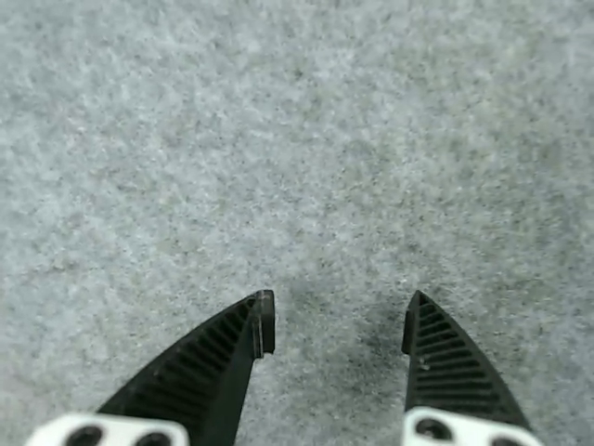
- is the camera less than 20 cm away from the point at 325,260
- yes
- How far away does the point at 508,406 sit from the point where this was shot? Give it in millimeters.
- approx. 75 mm
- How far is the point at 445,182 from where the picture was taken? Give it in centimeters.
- approx. 11.9 cm
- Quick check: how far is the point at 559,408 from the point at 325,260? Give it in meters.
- approx. 0.088 m
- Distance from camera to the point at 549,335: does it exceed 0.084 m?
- yes
